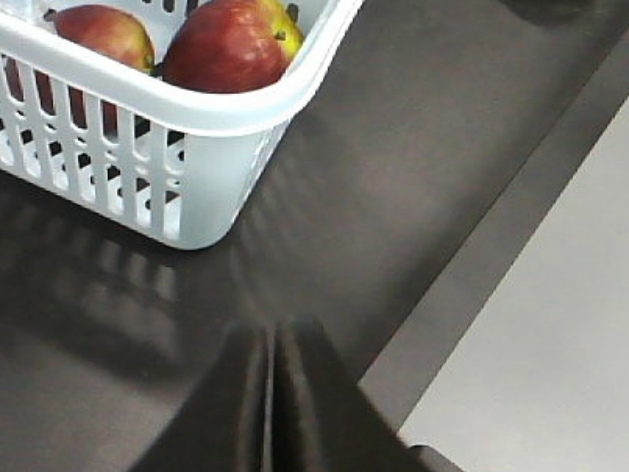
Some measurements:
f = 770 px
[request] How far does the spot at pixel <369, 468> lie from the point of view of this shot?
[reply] In camera coordinates, the spot at pixel <369, 468> has a depth of 78 mm.
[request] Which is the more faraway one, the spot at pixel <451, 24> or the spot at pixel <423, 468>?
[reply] Of the spot at pixel <451, 24> and the spot at pixel <423, 468>, the camera is farther from the spot at pixel <451, 24>.
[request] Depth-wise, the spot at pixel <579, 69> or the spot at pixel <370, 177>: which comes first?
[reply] In the comparison between the spot at pixel <579, 69> and the spot at pixel <370, 177>, the closer to the camera is the spot at pixel <370, 177>.
